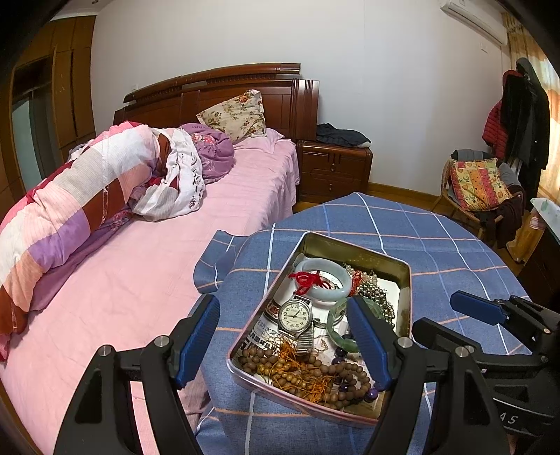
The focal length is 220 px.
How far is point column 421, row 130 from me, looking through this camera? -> Relative to the camera, point column 421, row 130 sits at a depth of 55 inches.
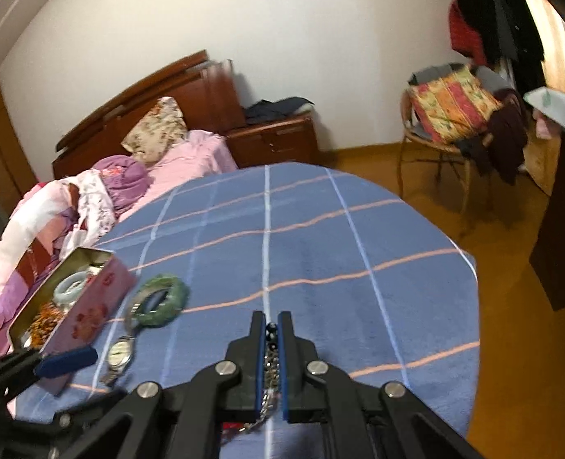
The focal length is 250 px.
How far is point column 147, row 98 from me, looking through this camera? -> Relative to the camera, point column 147, row 98 sits at a depth of 56 inches.
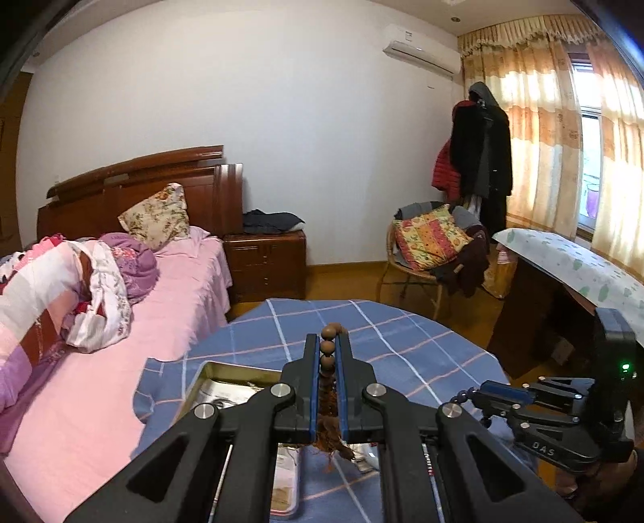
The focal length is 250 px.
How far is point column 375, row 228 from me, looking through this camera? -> Relative to the camera, point column 375, row 228 sits at a depth of 84 inches.
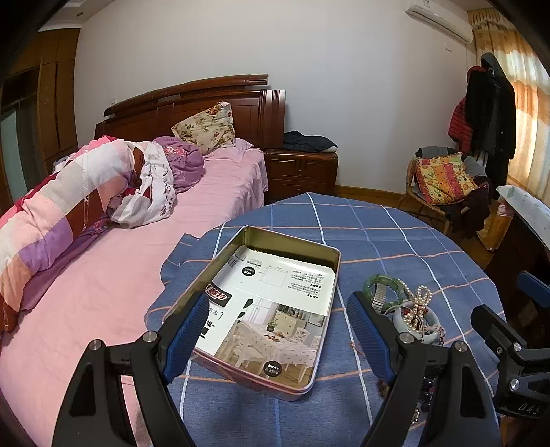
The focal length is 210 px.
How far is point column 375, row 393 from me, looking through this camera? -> Relative to the camera, point column 375, row 393 sits at a depth of 6 inches.
